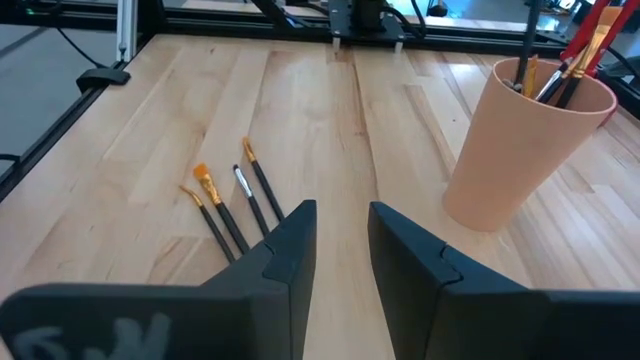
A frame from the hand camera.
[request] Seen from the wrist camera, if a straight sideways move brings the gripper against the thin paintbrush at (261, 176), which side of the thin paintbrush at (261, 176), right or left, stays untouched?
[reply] Left
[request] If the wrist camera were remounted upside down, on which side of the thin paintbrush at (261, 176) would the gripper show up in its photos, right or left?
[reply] Left
